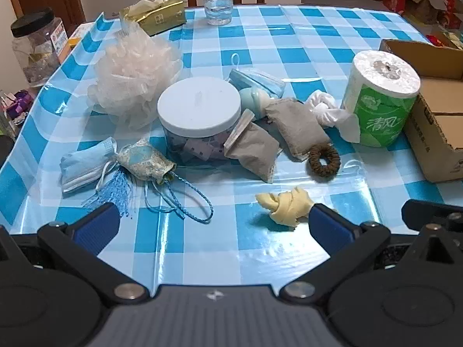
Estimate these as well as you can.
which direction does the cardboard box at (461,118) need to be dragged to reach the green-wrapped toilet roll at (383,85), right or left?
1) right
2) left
2
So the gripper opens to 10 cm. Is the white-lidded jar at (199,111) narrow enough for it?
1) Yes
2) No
1
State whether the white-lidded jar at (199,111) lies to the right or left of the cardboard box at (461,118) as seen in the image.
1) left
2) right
1
